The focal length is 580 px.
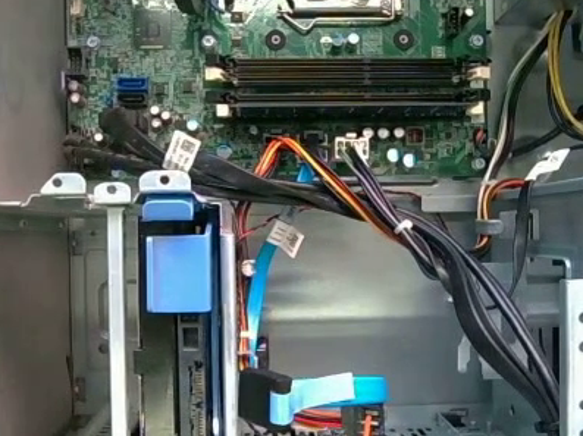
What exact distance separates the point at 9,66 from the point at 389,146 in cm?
20.5

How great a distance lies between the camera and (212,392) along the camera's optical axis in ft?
0.682

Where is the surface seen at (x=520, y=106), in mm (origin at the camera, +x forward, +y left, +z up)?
(356, -139, 67)

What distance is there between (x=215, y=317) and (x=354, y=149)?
0.142 meters

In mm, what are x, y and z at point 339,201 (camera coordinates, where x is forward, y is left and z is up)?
(293, -24, 8)

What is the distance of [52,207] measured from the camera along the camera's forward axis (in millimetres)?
217

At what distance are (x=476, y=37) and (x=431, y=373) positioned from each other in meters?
0.205

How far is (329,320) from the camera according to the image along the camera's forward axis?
358 millimetres

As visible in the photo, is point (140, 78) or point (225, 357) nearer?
point (225, 357)

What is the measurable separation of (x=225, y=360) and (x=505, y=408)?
200 mm

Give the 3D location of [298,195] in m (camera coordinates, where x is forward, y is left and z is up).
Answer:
(0.281, -0.003, 0.010)

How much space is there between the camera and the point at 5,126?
25.2 centimetres

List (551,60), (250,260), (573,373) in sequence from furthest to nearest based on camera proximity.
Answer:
(551,60), (250,260), (573,373)

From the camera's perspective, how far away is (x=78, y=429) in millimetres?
298

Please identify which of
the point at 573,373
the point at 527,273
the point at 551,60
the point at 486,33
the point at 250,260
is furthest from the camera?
the point at 486,33

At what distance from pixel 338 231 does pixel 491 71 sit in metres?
0.134

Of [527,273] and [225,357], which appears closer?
[225,357]

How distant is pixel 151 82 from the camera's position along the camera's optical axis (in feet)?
1.105

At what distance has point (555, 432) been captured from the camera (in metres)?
0.225

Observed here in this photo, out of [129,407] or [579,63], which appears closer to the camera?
[129,407]

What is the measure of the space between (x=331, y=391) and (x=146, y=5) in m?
0.262

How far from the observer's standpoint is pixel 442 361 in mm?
361

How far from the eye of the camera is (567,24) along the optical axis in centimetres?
36.2
